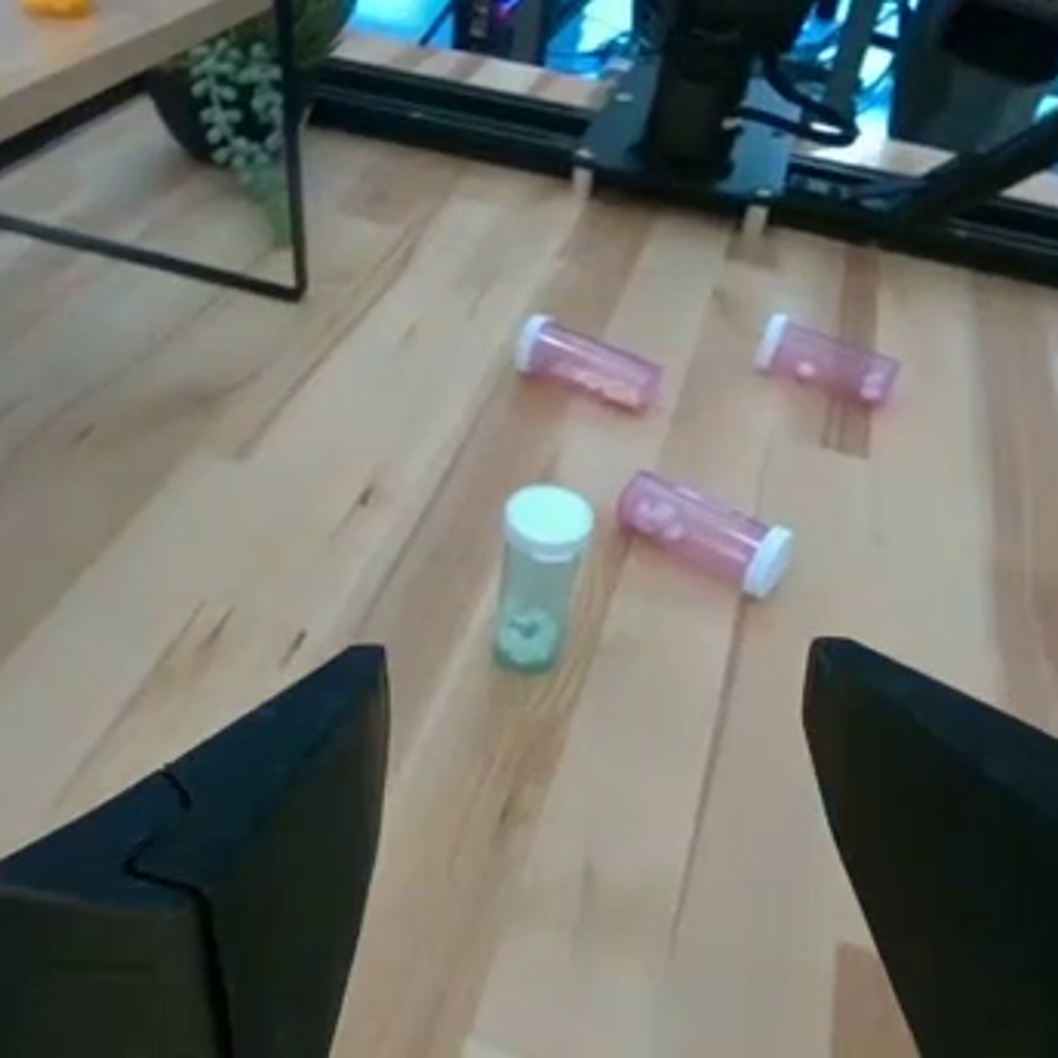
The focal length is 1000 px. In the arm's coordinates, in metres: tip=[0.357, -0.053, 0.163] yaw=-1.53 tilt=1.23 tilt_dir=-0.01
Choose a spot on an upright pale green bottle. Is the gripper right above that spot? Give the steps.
Upright pale green bottle: at (542, 576)
Going straight down, the gripper lands: below the image
Gap right in the image ≈ 0.016 m
Gap up in the image ≈ 0.145 m
Image right, in the arm's axes = (cos(yaw), sin(yaw)) = (cos(-1.53), sin(-1.53)) = (0.041, -0.999)
Image up, in the arm's axes = (-sin(yaw), cos(yaw)) = (0.999, 0.041)
Move = gap right · image right + gap up · image up = 0.016 · (0.041, -0.999) + 0.145 · (0.999, 0.041) = (0.146, -0.010) m
Goal = tip + move = (0.357, -0.053) + (0.146, -0.010) = (0.503, -0.063) m
Length of the move = √(0.146² + (-0.010)²) = 0.146 m
Lined up (within 0.02 m)? 0.146 ≥ 0.02, so no
